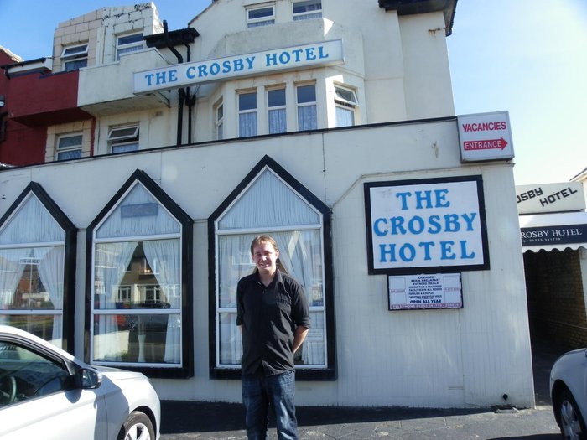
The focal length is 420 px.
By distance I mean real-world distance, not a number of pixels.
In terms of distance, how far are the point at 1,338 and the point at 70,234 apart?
4307 mm

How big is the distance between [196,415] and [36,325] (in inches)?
131

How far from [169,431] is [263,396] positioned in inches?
86.9

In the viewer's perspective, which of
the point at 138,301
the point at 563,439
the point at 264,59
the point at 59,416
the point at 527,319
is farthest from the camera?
the point at 264,59

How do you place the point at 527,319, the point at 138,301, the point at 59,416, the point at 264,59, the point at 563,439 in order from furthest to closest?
the point at 264,59 → the point at 138,301 → the point at 527,319 → the point at 563,439 → the point at 59,416

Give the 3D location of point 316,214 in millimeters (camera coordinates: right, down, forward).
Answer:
(326, -71, 5879)

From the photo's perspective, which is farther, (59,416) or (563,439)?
(563,439)

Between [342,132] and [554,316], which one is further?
[554,316]

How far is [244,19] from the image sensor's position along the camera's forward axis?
412 inches

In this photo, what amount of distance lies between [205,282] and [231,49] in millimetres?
5775

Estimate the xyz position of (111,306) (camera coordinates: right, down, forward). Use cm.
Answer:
(-282, 134, 643)

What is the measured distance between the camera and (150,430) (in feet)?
11.9

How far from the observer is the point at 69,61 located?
39.6 feet

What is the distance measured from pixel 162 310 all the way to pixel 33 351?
3.30m

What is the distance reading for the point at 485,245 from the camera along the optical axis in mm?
5457

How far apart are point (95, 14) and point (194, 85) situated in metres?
5.40

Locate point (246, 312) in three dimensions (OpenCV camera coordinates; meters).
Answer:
(-0.38, 0.74, 3.33)

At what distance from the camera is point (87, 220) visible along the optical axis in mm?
6703

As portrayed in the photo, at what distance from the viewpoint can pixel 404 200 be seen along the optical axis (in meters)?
5.73

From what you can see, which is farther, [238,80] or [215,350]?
[238,80]

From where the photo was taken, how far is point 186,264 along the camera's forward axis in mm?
6094

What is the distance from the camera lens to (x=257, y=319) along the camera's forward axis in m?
3.21

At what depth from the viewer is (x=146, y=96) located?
9992 mm
